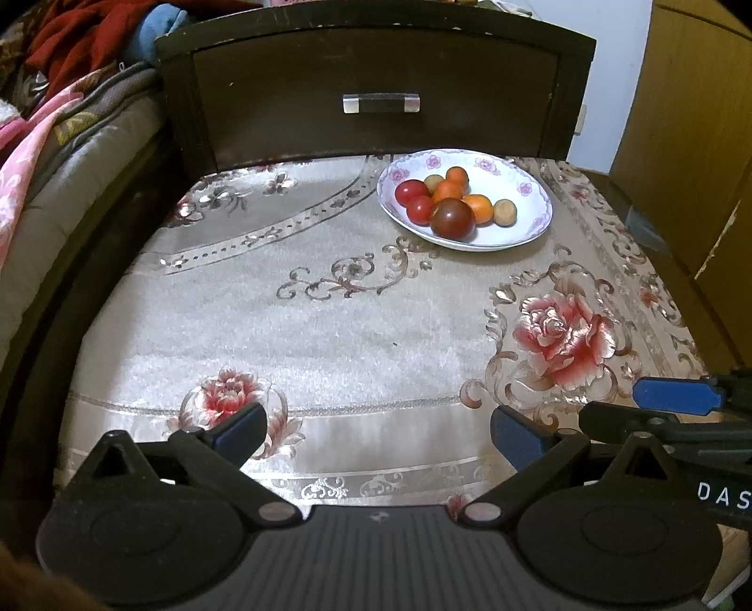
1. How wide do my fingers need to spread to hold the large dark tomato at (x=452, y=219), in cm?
Around 4 cm across.
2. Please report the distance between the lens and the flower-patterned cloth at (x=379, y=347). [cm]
26 cm.
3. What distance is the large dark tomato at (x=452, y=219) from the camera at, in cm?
Estimated at 29 cm.
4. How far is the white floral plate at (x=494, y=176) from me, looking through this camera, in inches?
Looks like 14 in.
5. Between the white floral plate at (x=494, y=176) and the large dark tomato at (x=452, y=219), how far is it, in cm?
~13 cm
